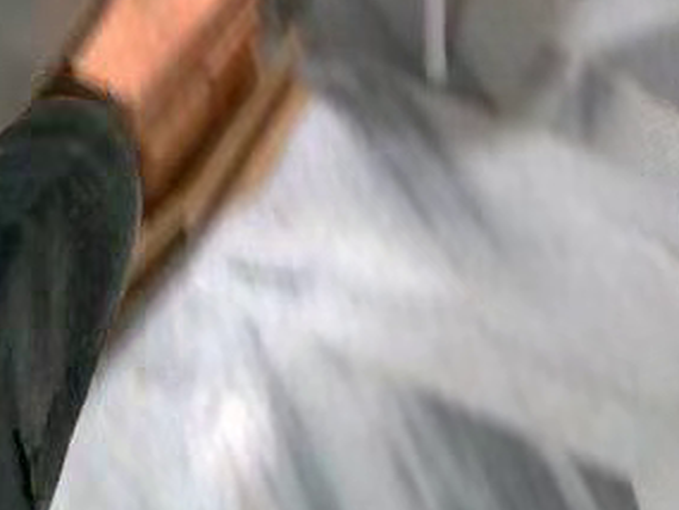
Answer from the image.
Which object has the greater depth, the marble floor at pixel (527, 401) or point (94, 344)?
Answer: the marble floor at pixel (527, 401)
Camera distance of the bricks at pixel (179, 20)?
Answer: 74.8 cm
Depth of point (425, 156) from the viewer?
Answer: 94.5 cm
What's the z-distance of point (675, 458) from the camera?
Answer: 85.2 cm
How far away from the viewer does point (110, 399) sit?
Answer: 80.5 cm
Please tell me the depth of point (651, 115) as seen from the camera.
Answer: 100.8 cm
Tell me how far into the scene point (222, 132) sits, measured from the camera.
Answer: 88.1 cm
How far from the camera would you say point (522, 437) is?
Answer: 84.1 cm
